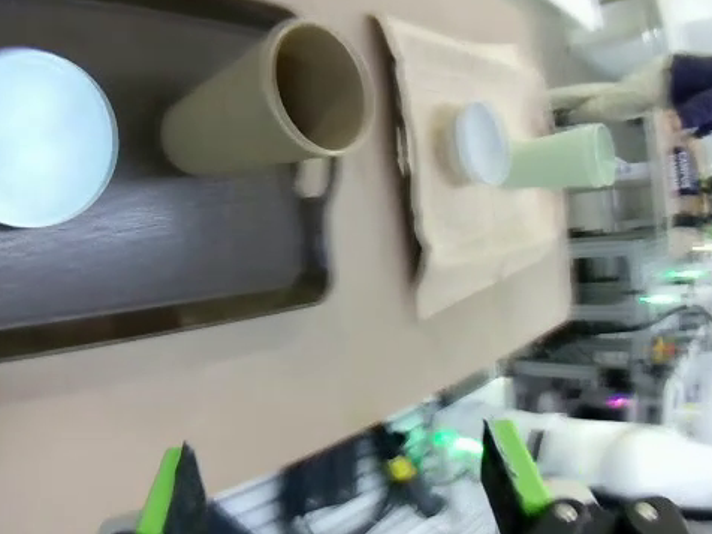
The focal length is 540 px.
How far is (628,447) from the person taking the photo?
28.31 inches

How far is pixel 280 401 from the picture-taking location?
536 mm

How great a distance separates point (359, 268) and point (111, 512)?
0.379 meters

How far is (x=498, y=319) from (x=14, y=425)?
77.3cm

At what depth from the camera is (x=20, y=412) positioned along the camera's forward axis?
0.336m

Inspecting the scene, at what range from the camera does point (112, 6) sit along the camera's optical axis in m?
0.383

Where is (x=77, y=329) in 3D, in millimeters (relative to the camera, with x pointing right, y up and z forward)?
(-207, -49, 367)

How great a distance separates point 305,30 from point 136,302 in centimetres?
24.8

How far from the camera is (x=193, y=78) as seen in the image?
453 mm

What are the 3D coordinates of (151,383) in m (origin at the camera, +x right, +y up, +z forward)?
(-0.169, -0.099, 0.424)

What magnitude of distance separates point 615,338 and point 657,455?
73.39 inches

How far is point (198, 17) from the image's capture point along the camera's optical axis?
448 millimetres

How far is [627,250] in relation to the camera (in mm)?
2252

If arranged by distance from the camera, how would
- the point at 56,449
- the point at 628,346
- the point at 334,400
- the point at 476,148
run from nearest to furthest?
the point at 56,449
the point at 334,400
the point at 476,148
the point at 628,346

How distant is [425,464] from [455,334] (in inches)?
10.39

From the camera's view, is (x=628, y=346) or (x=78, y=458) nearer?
(x=78, y=458)

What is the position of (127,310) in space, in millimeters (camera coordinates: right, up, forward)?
(-181, -36, 405)

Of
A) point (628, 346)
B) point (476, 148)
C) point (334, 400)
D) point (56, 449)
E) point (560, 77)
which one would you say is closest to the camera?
point (56, 449)

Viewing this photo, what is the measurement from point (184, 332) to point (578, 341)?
240.0 centimetres

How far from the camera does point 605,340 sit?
241.0 cm

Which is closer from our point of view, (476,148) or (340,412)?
(340,412)

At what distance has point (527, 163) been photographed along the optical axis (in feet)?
2.463

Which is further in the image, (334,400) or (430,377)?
(430,377)
